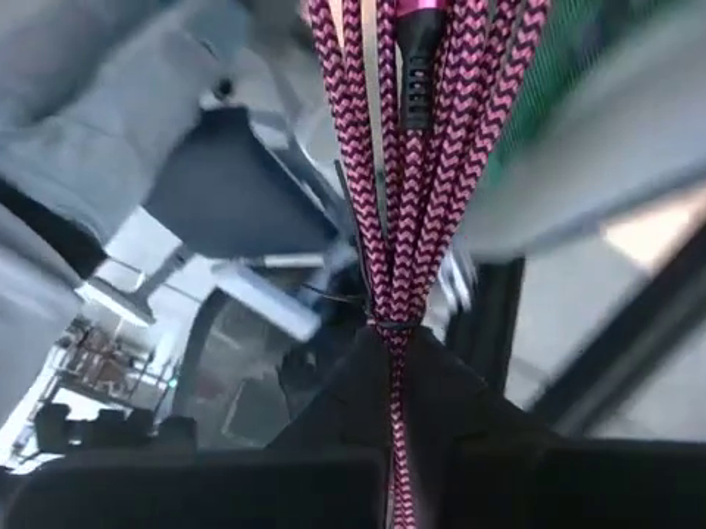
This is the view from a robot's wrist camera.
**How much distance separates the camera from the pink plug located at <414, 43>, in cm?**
In this image, the depth of the pink plug located at <414, 43> is roughly 8.4 cm.

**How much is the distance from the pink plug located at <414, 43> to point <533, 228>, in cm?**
As the crow flies, the pink plug located at <414, 43> to point <533, 228> is 19.7 cm.

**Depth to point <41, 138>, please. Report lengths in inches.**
Point <41, 138> has a depth from the camera of 27.3 in.

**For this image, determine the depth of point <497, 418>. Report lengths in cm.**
The camera is separated from point <497, 418> by 6.6 cm.

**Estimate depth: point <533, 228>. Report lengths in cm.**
The camera sees point <533, 228> at a depth of 26.0 cm.

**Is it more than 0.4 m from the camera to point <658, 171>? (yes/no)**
No.

